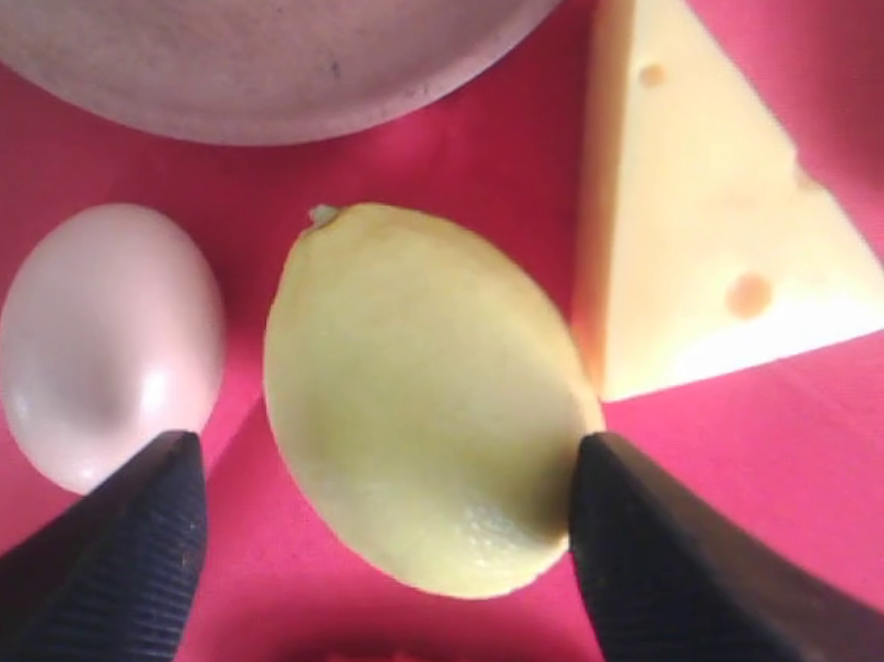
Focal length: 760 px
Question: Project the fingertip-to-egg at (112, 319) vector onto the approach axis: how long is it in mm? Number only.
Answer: 24

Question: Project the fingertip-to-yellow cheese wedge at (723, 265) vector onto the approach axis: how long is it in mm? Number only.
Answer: 14

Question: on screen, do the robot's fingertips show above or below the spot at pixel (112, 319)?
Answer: below

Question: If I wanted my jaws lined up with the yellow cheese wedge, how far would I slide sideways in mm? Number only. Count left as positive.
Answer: -53

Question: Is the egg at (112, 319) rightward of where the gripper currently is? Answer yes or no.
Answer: no

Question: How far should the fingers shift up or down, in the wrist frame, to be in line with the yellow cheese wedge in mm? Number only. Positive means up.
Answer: 32

